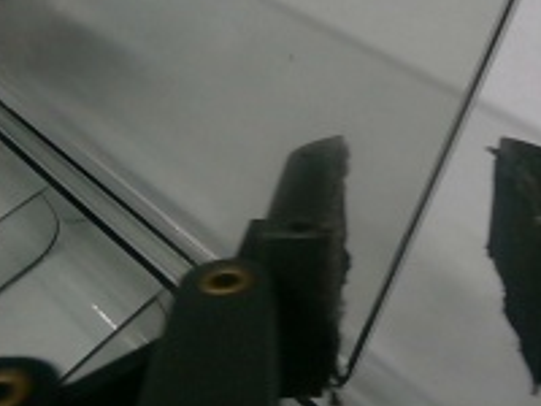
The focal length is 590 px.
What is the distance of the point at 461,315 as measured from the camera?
7.02 inches

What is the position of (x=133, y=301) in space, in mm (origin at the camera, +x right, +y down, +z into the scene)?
(-42, 31, 198)

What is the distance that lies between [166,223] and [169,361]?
0.152 meters

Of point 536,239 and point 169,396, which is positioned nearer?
point 169,396

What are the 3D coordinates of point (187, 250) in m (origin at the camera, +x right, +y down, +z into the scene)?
(-0.027, 0.016, 0.207)

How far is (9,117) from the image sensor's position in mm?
262

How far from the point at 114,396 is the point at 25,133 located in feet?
0.670

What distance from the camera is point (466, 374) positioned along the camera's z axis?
16.7cm

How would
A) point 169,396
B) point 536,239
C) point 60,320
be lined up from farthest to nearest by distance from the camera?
point 60,320
point 536,239
point 169,396

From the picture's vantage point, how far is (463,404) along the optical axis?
0.162 metres

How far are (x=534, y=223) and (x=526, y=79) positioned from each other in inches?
6.94

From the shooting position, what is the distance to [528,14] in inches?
10.32

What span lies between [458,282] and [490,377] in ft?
0.104

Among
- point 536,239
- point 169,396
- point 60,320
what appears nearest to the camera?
point 169,396

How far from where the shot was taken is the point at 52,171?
238mm

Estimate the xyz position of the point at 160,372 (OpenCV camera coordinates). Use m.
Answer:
(-0.011, 0.017, 0.064)

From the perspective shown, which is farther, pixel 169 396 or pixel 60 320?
pixel 60 320

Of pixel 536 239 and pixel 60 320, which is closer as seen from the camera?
pixel 536 239

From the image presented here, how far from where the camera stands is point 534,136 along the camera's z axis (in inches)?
8.53

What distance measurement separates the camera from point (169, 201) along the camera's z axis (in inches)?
8.46

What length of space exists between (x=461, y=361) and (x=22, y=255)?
0.489 feet

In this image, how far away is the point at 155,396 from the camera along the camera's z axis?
0.061 m
